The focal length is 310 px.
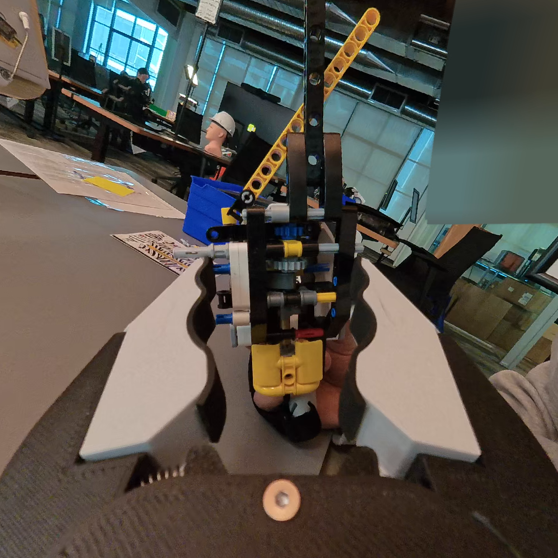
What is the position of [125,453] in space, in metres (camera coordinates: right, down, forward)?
(-0.030, 0.035, 0.060)

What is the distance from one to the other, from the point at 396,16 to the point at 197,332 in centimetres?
538.8

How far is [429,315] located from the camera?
2.160m

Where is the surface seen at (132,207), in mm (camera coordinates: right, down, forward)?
(-274, -132, 595)

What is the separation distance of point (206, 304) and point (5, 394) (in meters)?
0.172

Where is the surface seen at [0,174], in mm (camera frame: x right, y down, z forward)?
(-411, -153, 476)

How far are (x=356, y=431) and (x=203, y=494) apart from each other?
40mm

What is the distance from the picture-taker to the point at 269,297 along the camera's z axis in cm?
14.8

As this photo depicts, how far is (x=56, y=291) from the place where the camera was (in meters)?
0.289

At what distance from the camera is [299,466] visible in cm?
22.4

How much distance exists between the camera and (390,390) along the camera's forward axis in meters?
0.071

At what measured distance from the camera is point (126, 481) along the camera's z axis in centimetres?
5.5

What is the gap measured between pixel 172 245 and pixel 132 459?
47.9cm

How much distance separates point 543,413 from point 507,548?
0.923 ft

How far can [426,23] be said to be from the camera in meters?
3.807

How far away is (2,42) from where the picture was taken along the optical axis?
373 millimetres

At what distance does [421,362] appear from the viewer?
0.079 m
